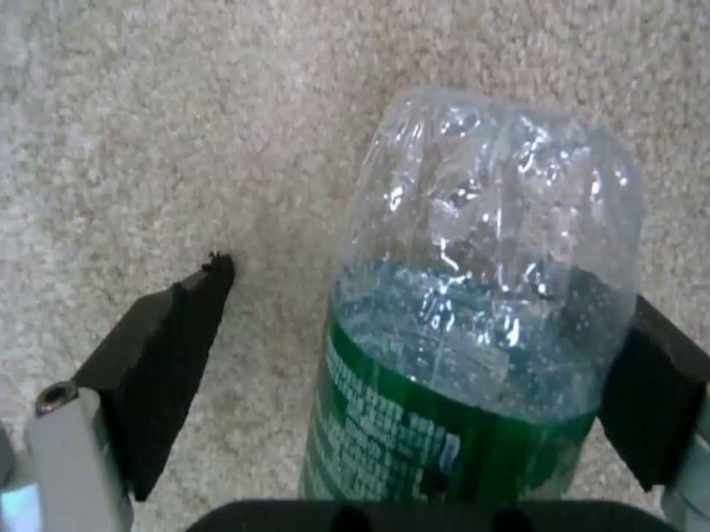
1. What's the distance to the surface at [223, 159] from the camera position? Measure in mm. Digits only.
117
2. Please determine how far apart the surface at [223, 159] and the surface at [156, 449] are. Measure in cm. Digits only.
7
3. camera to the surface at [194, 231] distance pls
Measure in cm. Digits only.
12
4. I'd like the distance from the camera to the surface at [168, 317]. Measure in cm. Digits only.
9
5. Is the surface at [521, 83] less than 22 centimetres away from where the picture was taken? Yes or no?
Yes.
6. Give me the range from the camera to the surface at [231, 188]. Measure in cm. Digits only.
12
